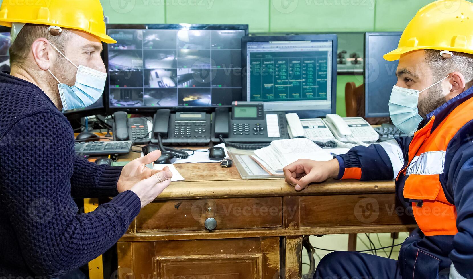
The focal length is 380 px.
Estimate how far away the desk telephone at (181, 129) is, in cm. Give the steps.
Opposite edges: (153, 126), (210, 130)
Actual span parallel to the image plane ~ 23.8 cm
Span in pixels = sqrt((210 - 153)**2 + (130 - 126)**2) = 57 px
Distance = focal length * actual span / span in pixels = 380 * 23.8 / 57 = 158.7 cm
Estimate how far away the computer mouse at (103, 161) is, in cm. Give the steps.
Opposite edges: (95, 160), (112, 161)
Actual span parallel to the image plane ~ 5.5 cm
Span in pixels = sqrt((112 - 95)**2 + (161 - 160)**2) = 17 px
Distance = focal length * actual span / span in pixels = 380 * 5.5 / 17 = 122.9 cm
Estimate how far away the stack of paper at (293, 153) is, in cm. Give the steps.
Opposite edges: (254, 151), (332, 158)
Actual span parallel to the image plane ~ 26.6 cm
Span in pixels = sqrt((332 - 254)**2 + (158 - 151)**2) = 78 px
Distance = focal length * actual span / span in pixels = 380 * 26.6 / 78 = 129.6 cm
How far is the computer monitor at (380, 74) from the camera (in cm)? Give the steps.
Opposite edges: (383, 32), (381, 117)
Actual span parallel to the image plane ~ 37.1 cm
Span in pixels = sqrt((383 - 381)**2 + (117 - 32)**2) = 85 px
Distance = focal length * actual span / span in pixels = 380 * 37.1 / 85 = 165.9 cm
